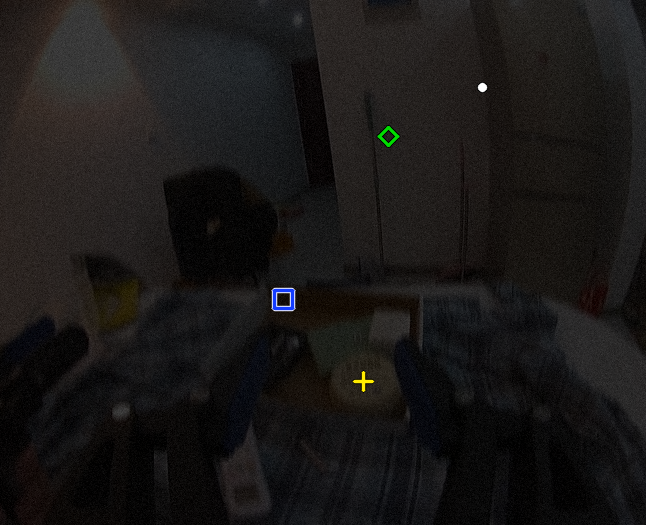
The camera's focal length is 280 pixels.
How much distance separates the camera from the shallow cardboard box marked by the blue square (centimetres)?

43.4 centimeters

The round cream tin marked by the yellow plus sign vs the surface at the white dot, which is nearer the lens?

the round cream tin marked by the yellow plus sign

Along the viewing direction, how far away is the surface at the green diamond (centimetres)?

145.5 centimeters

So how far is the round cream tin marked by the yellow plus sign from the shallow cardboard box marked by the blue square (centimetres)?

21.7 centimeters

